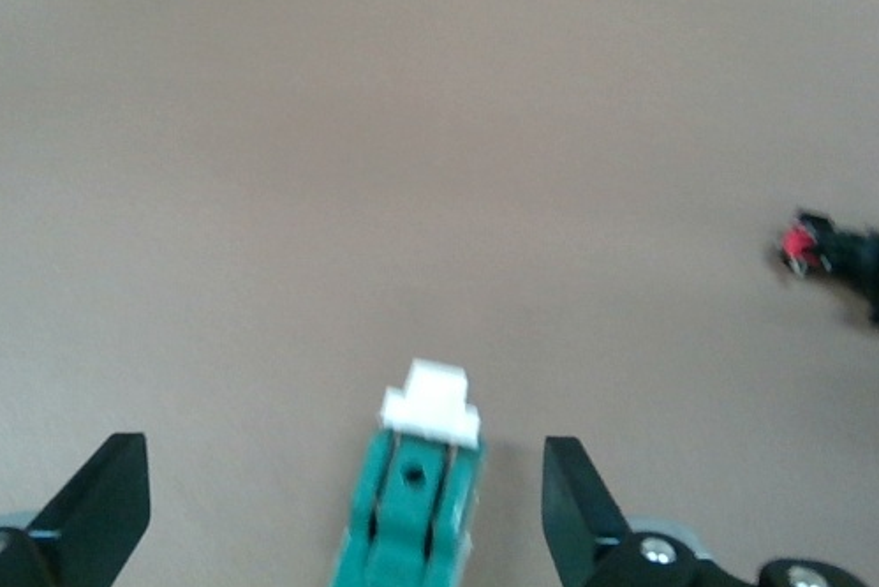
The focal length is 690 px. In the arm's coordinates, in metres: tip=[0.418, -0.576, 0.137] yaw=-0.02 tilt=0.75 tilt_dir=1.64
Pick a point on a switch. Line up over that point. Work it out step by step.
Switch: at (413, 515)
Going straight down, the gripper lands at: (387, 565)
Offset right in the image: about 0.010 m
Offset up in the image: about 0.014 m
Image right, in the arm's axes = (cos(yaw), sin(yaw)) = (cos(-0.02), sin(-0.02)) = (1.000, -0.020)
Image up, in the arm's axes = (-sin(yaw), cos(yaw)) = (0.020, 1.000)
Move = offset right * image right + offset up * image up = 0.010 * (1.000, -0.020) + 0.014 * (0.020, 1.000) = (0.010, 0.014) m
Goal = tip + move = (0.418, -0.576) + (0.010, 0.014) = (0.428, -0.562) m
Length of the move = sqrt(0.010^2 + 0.014^2) = 0.017 m
Lined up before the move (within 0.02 m)? 0.017 < 0.02, so yes
